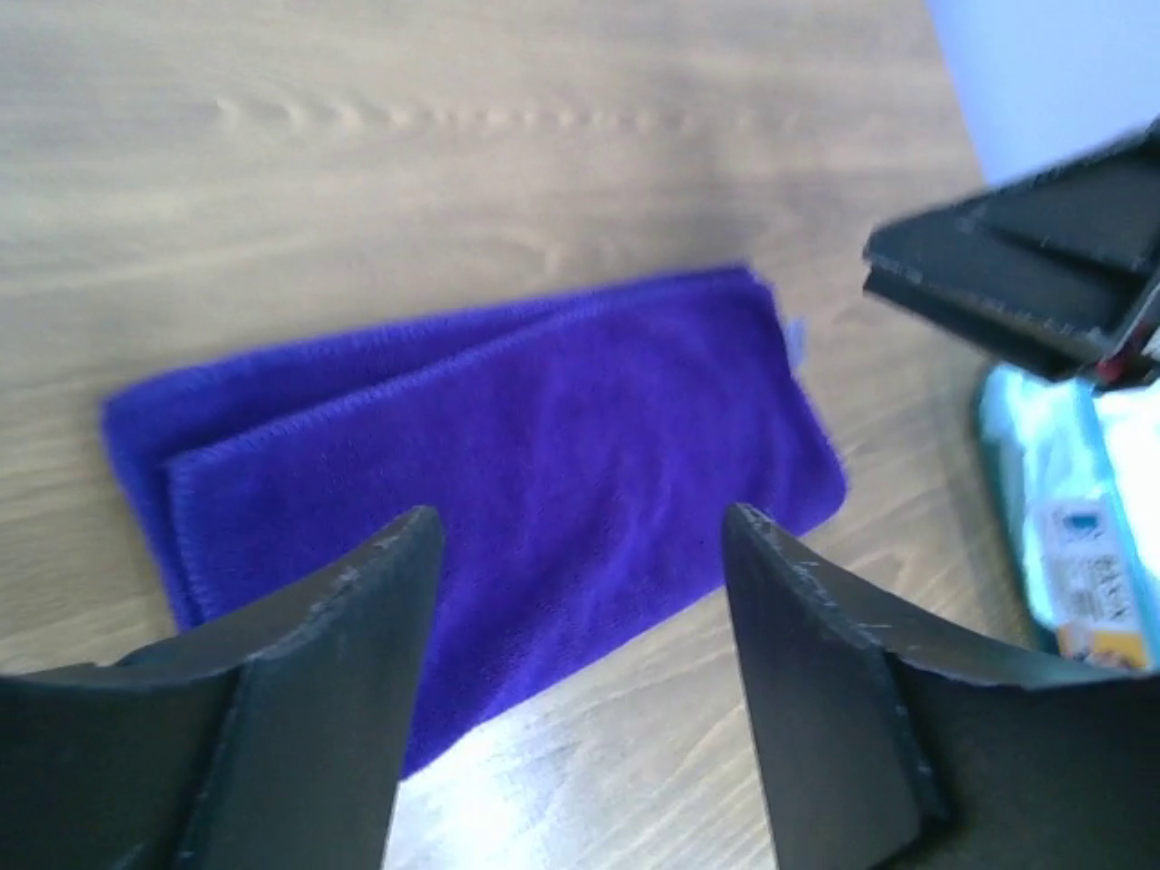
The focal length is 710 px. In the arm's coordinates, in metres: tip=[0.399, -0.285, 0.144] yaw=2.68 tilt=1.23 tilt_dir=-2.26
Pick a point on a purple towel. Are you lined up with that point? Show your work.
Purple towel: at (582, 434)
Where the gripper would land, going straight down: (388, 565)
Offset right in the picture ≈ 0.079 m
Offset up in the picture ≈ 0.059 m
Picture right, in the arm's axes = (cos(yaw), sin(yaw)) = (cos(2.68), sin(2.68)) = (-0.895, 0.445)
Picture up, in the arm's axes = (-sin(yaw), cos(yaw)) = (-0.445, -0.895)
Move = offset right × picture right + offset up × picture up = 0.079 × (-0.895, 0.445) + 0.059 × (-0.445, -0.895) = (-0.097, -0.018) m
Target = tip + move = (0.399, -0.285) + (-0.097, -0.018) = (0.302, -0.303) m
Length of the move = √((-0.097)² + (-0.018)²) = 0.099 m
Lined up (within 0.02 m)? 0.099 ≥ 0.02, so no
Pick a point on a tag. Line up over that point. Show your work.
Tag: at (1093, 593)
Where the gripper would land, going straight down: (388, 565)
Offset right in the picture ≈ 0.427 m
Offset up in the picture ≈ -0.004 m
Picture right, in the arm's axes = (cos(yaw), sin(yaw)) = (cos(2.68), sin(2.68)) = (-0.895, 0.445)
Picture up, in the arm's axes = (-sin(yaw), cos(yaw)) = (-0.445, -0.895)
Move = offset right × picture right + offset up × picture up = 0.427 × (-0.895, 0.445) + (-0.004) × (-0.445, -0.895) = (-0.380, 0.194) m
Target = tip + move = (0.399, -0.285) + (-0.380, 0.194) = (0.019, -0.091) m
Length of the move = √((-0.380)² + 0.194²) = 0.427 m
Lined up to begin with (within 0.02 m)? 0.427 ≥ 0.02, so no
